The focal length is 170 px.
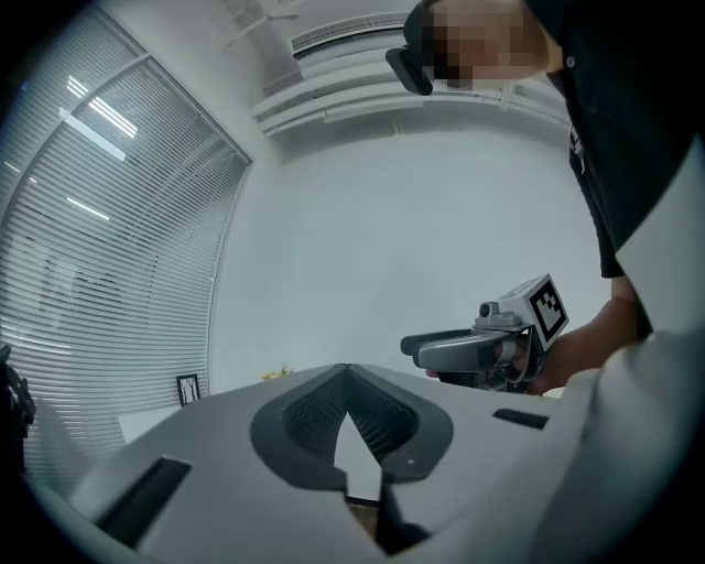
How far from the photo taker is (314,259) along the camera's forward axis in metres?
0.985

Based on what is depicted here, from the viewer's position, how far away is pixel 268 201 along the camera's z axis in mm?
1179

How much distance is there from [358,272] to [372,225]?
295mm

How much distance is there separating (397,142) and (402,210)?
680mm

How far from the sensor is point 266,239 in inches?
44.65

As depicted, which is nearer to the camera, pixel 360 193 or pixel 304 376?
pixel 304 376

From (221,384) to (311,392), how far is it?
44.34 inches

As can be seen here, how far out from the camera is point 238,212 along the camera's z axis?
926 millimetres

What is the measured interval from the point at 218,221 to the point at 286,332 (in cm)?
79.0

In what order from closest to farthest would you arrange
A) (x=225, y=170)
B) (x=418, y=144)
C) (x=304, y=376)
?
(x=304, y=376) < (x=225, y=170) < (x=418, y=144)

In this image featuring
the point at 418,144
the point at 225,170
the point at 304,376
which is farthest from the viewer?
the point at 418,144

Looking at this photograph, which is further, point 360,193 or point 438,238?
point 360,193

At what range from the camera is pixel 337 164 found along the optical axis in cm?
112.4

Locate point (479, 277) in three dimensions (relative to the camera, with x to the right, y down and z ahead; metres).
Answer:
(0.651, -0.027, 0.726)

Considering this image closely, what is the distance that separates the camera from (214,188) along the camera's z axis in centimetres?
74.5

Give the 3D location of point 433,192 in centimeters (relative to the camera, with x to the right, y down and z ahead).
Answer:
(49.5, -55.0, 88.0)

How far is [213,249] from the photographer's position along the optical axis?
0.787m

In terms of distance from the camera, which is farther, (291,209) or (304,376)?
(291,209)

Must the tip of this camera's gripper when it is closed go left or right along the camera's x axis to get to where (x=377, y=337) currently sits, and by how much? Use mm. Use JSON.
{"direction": "right", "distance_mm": 118}

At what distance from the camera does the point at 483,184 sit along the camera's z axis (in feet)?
2.644

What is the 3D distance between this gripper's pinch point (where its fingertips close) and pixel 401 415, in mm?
53

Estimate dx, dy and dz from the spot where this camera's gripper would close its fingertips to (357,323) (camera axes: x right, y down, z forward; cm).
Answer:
(2.0, 15.8, 73.0)

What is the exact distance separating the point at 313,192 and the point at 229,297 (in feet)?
3.013

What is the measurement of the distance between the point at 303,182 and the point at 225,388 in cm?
153.0

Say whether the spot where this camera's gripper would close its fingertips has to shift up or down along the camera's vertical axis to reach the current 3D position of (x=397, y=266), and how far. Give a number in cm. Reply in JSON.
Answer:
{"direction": "up", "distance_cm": 13.9}

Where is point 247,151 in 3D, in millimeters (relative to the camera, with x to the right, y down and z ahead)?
(-765, -959, 906)

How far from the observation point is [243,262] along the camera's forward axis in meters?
0.987
